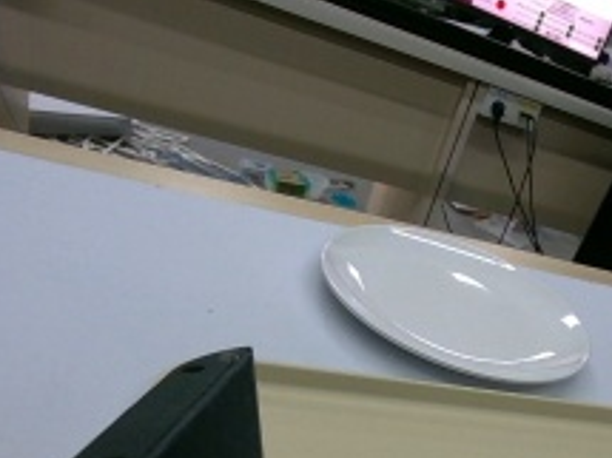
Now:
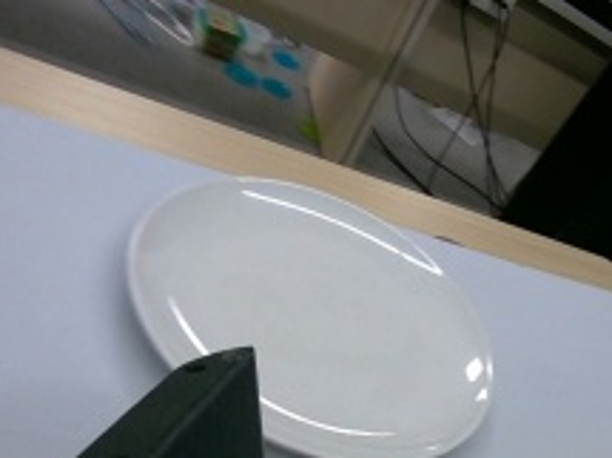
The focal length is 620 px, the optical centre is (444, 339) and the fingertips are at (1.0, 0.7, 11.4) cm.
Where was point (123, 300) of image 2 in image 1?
[326, 293]
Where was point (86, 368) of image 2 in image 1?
[312, 329]
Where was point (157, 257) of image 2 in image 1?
[339, 270]
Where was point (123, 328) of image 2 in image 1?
[329, 309]
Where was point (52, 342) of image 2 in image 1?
[288, 316]
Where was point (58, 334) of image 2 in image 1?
[290, 312]
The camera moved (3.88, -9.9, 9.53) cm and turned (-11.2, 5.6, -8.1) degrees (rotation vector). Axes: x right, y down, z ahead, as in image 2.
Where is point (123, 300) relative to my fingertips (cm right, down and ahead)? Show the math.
Same point in image 1: (326, 293)
Lens distortion: small
Without the rotation = (326, 293) rotated by (11.2, -5.6, 8.1) degrees = (273, 143)
Parallax in y = 143 - 300 = -157 px
Pixels from centre = 143 - 339 = -196 px
Depth = (focal length * move down - pixels from centre * move ahead) / parallax = (620 * (-9.9) - (-196) * 9.53) / (-157) = (-6138 - (-1867.88)) / (-157) = -4270.12 / (-157) = 27.2 cm
Right of the camera = (x - centre x) * depth / focal length = (123 - 444) * 27.2 / 620 = -14.1 cm
Down from the camera = (y - centre y) * depth / focal length = (300 - 339) * 27.2 / 620 = -1.7 cm
Offset = (right, down, depth) - fingertips = (-14.1, -1.7, 27.2) - (1.0, 0.7, 11.4) = (-15.1, -2.4, 15.8) cm
Between the fingers? no
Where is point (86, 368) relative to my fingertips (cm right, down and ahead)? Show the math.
Same point in image 1: (312, 329)
Lens distortion: small
Without the rotation = (312, 329) rotated by (11.2, -5.6, 8.1) degrees = (255, 180)
Parallax in y = 180 - 368 = -188 px
Pixels from centre = 180 - 339 = -159 px
Depth = (focal length * move down - pixels from centre * move ahead) / parallax = (620 * (-9.9) - (-159) * 9.53) / (-188) = (-6138 - (-1515.27)) / (-188) = -4622.73 / (-188) = 24.6 cm
Right of the camera = (x - centre x) * depth / focal length = (86 - 444) * 24.6 / 620 = -14.2 cm
Down from the camera = (y - centre y) * depth / focal length = (368 - 339) * 24.6 / 620 = 1.2 cm
Offset = (right, down, depth) - fingertips = (-14.2, 1.2, 24.6) - (1.0, 0.7, 11.4) = (-15.2, 0.5, 13.2) cm
Between the fingers? no
